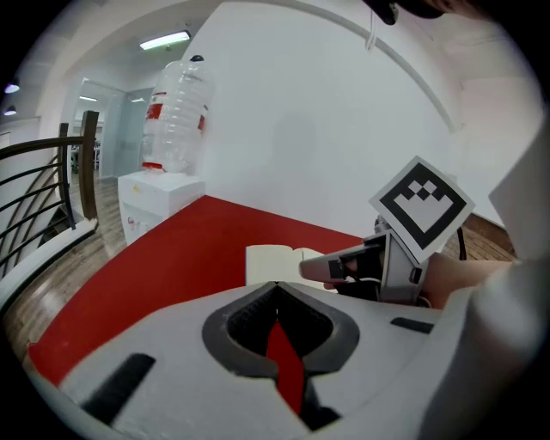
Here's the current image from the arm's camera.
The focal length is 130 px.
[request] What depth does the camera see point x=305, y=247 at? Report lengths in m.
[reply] 0.474 metres
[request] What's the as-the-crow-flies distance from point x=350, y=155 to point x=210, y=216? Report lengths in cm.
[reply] 75.0 centimetres
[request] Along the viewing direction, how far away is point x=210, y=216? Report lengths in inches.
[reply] 18.2 inches
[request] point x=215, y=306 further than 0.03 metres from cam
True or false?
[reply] True
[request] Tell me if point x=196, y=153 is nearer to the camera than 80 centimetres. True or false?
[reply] True
